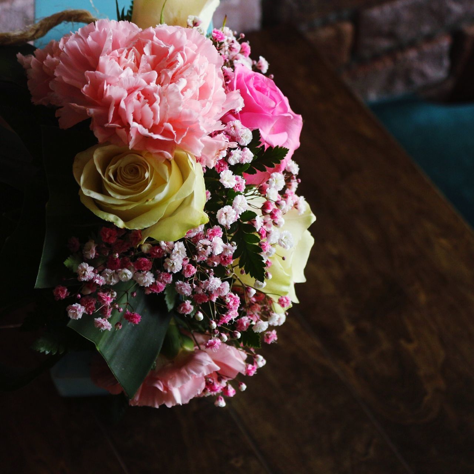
Q: What is the distance between the green leaf at x=130, y=338 and the cream colored rose at x=142, y=190, measured point to point?
A: 82 mm
Q: camera to the green leaf at x=130, y=338 distance pls
A: 366 mm
Q: I'd like to know the width of the green leaf at x=130, y=338.
A: 44 mm
